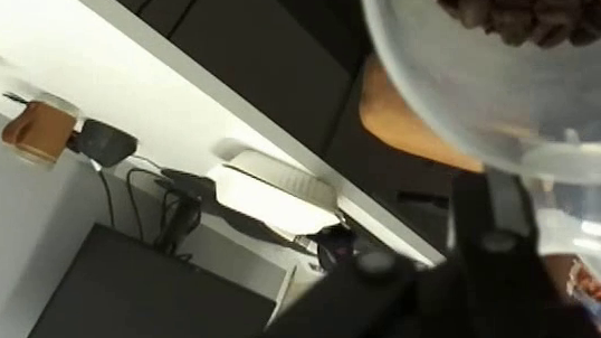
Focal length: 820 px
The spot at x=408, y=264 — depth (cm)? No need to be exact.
12 cm, roughly.

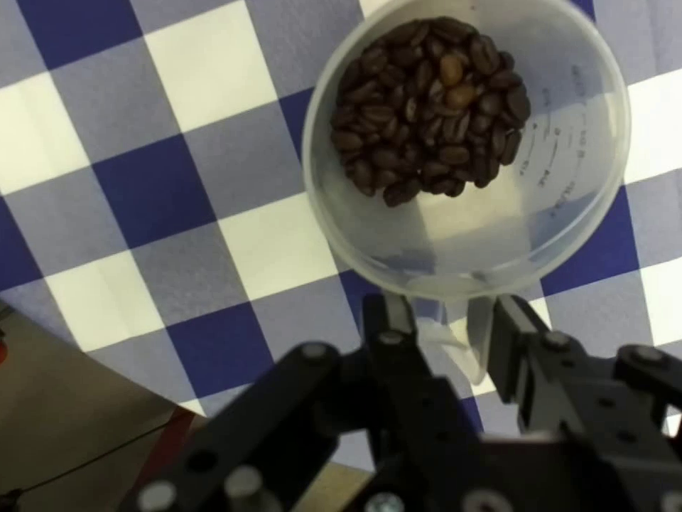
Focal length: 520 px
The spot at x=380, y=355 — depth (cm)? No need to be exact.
12 cm, roughly.

